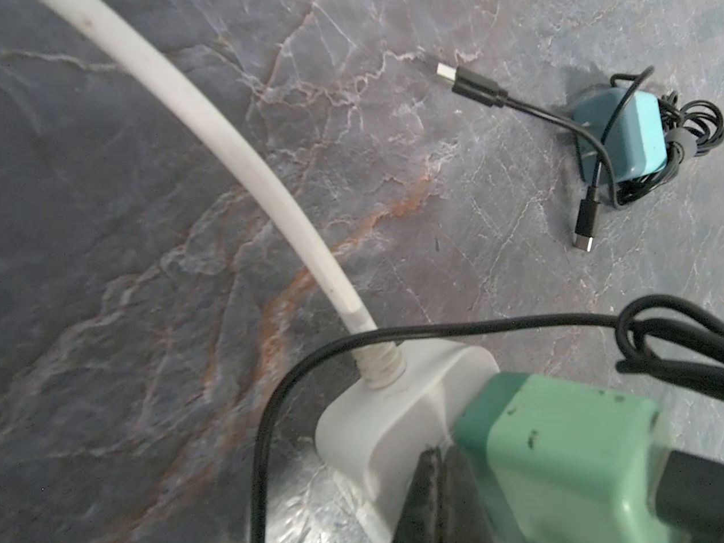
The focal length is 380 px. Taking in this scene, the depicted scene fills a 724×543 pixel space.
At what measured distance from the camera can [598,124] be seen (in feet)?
0.563

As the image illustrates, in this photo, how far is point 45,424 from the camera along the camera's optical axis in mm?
93

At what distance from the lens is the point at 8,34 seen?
0.093 m

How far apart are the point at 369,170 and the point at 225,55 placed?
1.88 inches

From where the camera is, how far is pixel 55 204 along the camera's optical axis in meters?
0.095

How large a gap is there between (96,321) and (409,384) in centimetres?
7.3

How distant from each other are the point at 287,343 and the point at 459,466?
55 millimetres

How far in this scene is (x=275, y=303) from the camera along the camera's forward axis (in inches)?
4.45

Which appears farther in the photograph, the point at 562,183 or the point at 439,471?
the point at 562,183

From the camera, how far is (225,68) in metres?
0.110

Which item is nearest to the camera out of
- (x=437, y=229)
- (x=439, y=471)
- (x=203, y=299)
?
(x=439, y=471)

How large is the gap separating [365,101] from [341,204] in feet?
0.113

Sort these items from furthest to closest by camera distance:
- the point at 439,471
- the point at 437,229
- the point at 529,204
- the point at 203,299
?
the point at 529,204
the point at 437,229
the point at 203,299
the point at 439,471

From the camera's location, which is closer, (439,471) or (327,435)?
(439,471)

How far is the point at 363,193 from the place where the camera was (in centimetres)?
12.6

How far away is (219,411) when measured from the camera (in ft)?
0.348

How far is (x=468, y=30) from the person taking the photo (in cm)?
15.0

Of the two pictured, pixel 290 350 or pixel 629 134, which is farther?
pixel 629 134

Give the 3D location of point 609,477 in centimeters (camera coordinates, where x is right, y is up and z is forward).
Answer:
(5.0, -3.9, 7.1)

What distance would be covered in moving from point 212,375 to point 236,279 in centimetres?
2.3

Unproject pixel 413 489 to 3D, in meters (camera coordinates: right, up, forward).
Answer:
(0.011, -0.042, 0.080)

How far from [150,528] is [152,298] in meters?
0.048

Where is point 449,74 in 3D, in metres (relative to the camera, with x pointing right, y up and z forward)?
(0.034, 0.072, 0.143)
